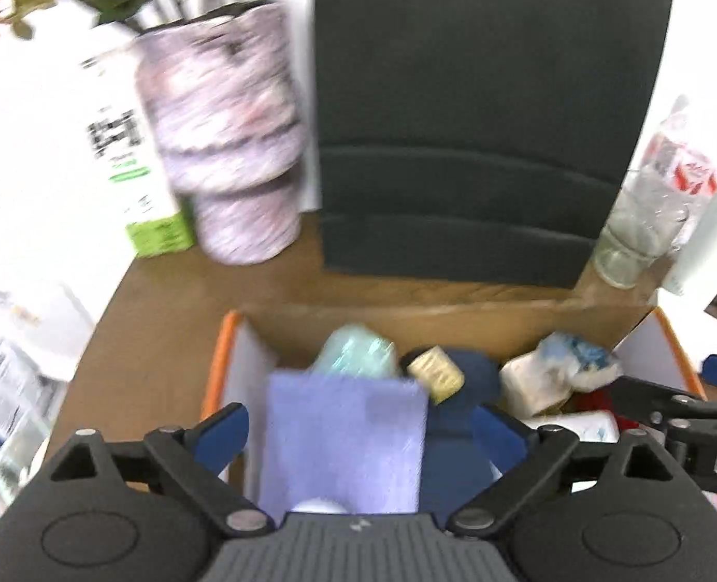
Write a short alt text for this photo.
A black gripper reaches over an open box of assorted items on a brown table, with a vase and a large black panel behind it.

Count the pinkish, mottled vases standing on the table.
There is one pinkish, mottled vase on the table.

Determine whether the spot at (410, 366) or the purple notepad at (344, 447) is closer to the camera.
The purple notepad at (344, 447), I think.

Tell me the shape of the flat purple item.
The flat purple item is roughly rectangular.

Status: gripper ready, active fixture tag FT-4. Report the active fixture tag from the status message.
The active fixture tag is FT-4.

